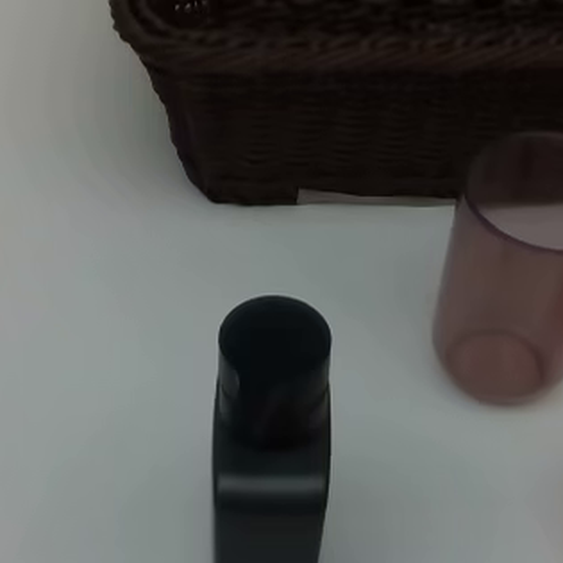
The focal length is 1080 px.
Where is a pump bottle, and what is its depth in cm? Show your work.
Location: (270, 469)
Opposite edges: (213, 470), (329, 470)
Size in pixels = 329 - 213 = 116 px
True size ~ 3.2 cm
Depth = focal length * true size / size in pixels = 1080 * 3.2 / 116 = 29.8 cm
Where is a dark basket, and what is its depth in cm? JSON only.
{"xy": [433, 104], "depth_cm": 47.6}
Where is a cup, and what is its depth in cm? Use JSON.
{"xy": [538, 267], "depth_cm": 38.7}
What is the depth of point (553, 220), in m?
0.416
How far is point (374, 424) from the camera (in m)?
0.462
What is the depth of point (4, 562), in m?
0.409
